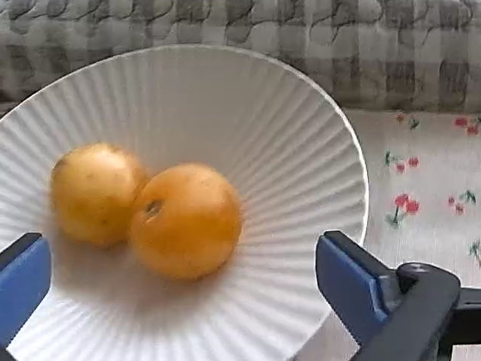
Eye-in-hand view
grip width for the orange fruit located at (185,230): 1.8 in
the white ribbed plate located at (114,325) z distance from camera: 9.2 in
